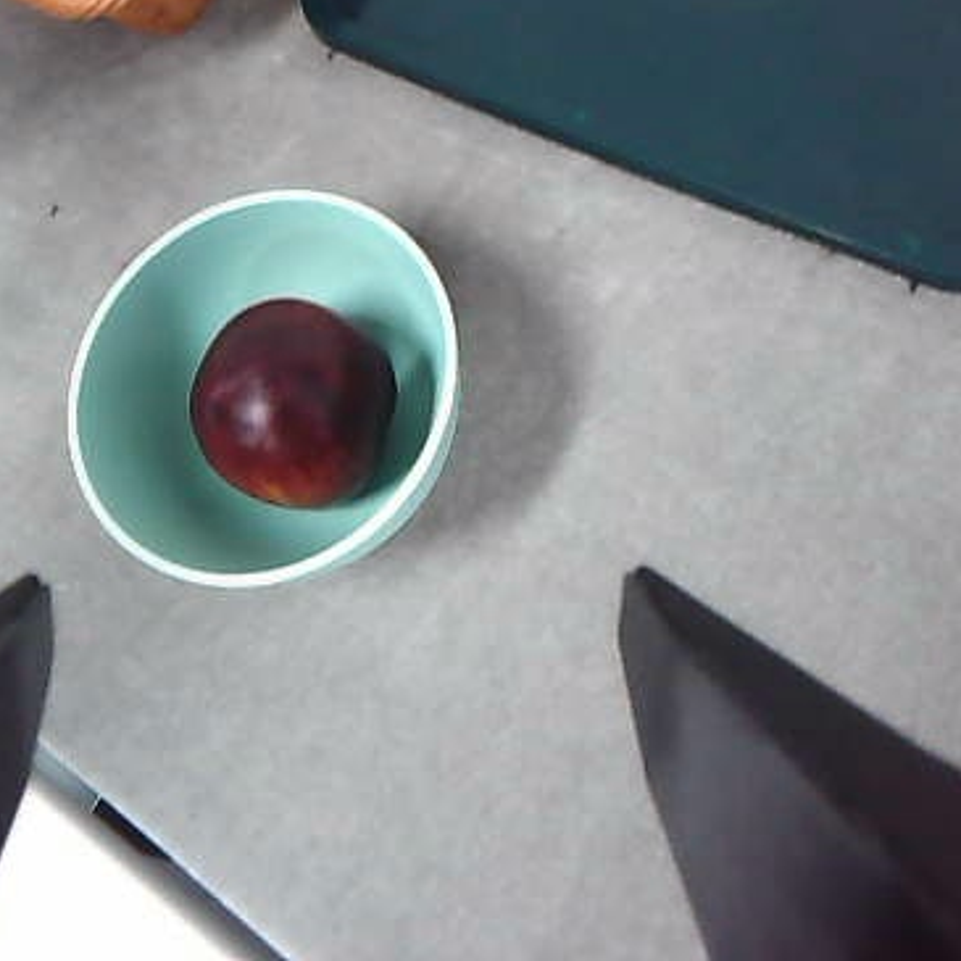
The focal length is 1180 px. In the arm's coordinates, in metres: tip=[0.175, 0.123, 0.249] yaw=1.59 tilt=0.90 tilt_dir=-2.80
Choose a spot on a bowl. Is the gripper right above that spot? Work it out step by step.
Bowl: at (130, 464)
Spot straight below the gripper: (645, 810)
Offset right in the image ≈ -0.140 m
Offset up in the image ≈ 0.099 m
Image right, in the arm's axes = (cos(yaw), sin(yaw)) = (cos(1.59), sin(1.59)) = (-0.019, 1.000)
Image up, in the arm's axes = (-sin(yaw), cos(yaw)) = (-1.000, -0.019)
Move = offset right * image right + offset up * image up = -0.140 * (-0.019, 1.000) + 0.099 * (-1.000, -0.019) = (-0.096, -0.142) m
New position = tip + move = (0.175, 0.123) + (-0.096, -0.142) = (0.079, -0.019) m
Distance to move = sqrt((-0.096)^2 + (-0.142)^2) = 0.171 m
Lined up (within 0.02 m)? 0.171 >= 0.02, so no
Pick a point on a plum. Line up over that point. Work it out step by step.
Plum: at (293, 401)
Spot straight below the gripper: (645, 810)
Offset right in the image ≈ -0.076 m
Offset up in the image ≈ 0.102 m
Image right, in the arm's axes = (cos(yaw), sin(yaw)) = (cos(1.59), sin(1.59)) = (-0.019, 1.000)
Image up, in the arm's axes = (-sin(yaw), cos(yaw)) = (-1.000, -0.019)
Move = offset right * image right + offset up * image up = -0.076 * (-0.019, 1.000) + 0.102 * (-1.000, -0.019) = (-0.101, -0.078) m
New position = tip + move = (0.175, 0.123) + (-0.101, -0.078) = (0.074, 0.045) m
Distance to move = sqrt((-0.101)^2 + (-0.078)^2) = 0.128 m
Lined up to begin with (within 0.02 m)? 0.128 >= 0.02, so no
